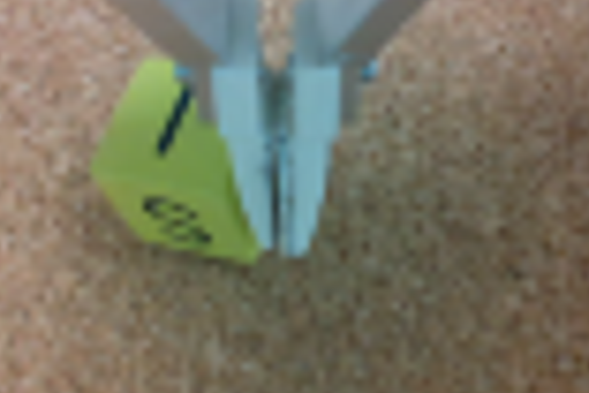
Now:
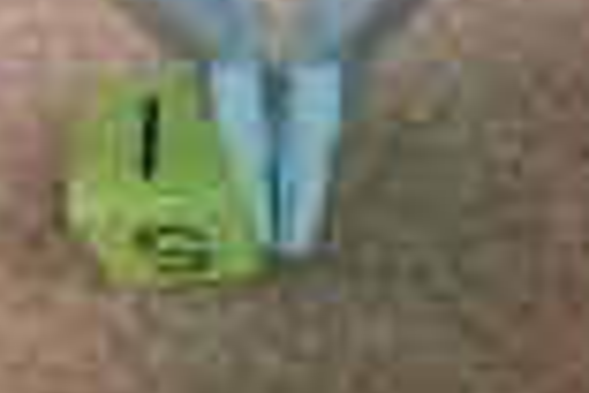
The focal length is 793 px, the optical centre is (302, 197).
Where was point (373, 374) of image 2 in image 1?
[150, 295]
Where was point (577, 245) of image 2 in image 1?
[358, 199]
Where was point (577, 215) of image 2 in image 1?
[365, 172]
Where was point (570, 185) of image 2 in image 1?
[366, 145]
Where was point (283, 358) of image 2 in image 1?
[76, 275]
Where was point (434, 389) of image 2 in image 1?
[199, 312]
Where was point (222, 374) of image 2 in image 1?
[22, 283]
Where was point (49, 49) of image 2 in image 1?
out of view
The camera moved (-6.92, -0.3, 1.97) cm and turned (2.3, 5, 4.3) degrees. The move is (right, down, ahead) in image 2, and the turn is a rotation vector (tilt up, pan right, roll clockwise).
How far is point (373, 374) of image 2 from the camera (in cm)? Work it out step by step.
Match in image 1: (150, 295)
Lens distortion: small
With the camera's turn undone = (150, 295) rotated by (-2.3, -5, -4.3) degrees = (85, 344)
Parallax in x = 85 − 373 = -288 px
Pixels from centre = 85 − 302 = -217 px
Depth = (focal length × move right − pixels from centre × move ahead) / parallax = (793 × (-6.92) − (-217) × 1.97) / (-288) = (-5487.56 − (-427.49)) / (-288) = -5060.07 / (-288) = 17.6 cm
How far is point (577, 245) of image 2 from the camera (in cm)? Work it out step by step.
Match in image 1: (358, 199)
Lens distortion: small
With the camera's turn undone = (358, 199) rotated by (-2.3, -5, -4.3) degrees = (290, 229)
Parallax in x = 290 − 577 = -287 px
Pixels from centre = 290 − 302 = -12 px
Depth = (focal length × move right − pixels from centre × move ahead) / parallax = (793 × (-6.92) − (-12) × 1.97) / (-287) = (-5487.56 − (-23.64)) / (-287) = -5463.92 / (-287) = 19.0 cm
